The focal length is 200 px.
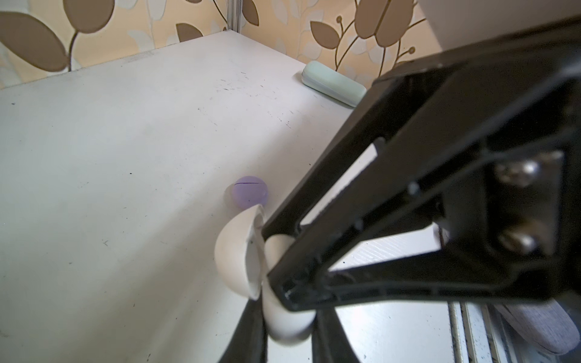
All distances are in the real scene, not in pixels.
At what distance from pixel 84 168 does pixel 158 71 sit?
10.81 inches

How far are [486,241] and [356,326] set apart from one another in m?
0.213

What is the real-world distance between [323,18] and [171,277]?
2.447ft

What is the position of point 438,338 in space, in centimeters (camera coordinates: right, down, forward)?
(17.2, 17.2, 23.5)

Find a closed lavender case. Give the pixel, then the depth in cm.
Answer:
(250, 193), 27.4 cm

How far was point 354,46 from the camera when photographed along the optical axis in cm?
64.3

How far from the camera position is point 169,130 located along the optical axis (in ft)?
1.111

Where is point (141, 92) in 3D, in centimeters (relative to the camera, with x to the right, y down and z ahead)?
(-28.2, -15.7, 38.4)

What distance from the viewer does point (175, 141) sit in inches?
12.84

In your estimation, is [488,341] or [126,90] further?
[126,90]

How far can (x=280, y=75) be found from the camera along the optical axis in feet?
1.873

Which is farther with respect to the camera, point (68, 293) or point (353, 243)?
point (68, 293)

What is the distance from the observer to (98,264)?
7.96 inches

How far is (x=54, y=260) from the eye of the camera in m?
0.196

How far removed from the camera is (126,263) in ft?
0.683

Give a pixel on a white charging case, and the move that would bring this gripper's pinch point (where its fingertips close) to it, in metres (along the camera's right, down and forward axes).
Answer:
[287, 314], offset (0.000, -0.009, -0.026)

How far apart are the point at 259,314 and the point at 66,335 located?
0.210 meters

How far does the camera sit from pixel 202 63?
510 mm

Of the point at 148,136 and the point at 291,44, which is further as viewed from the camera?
the point at 291,44
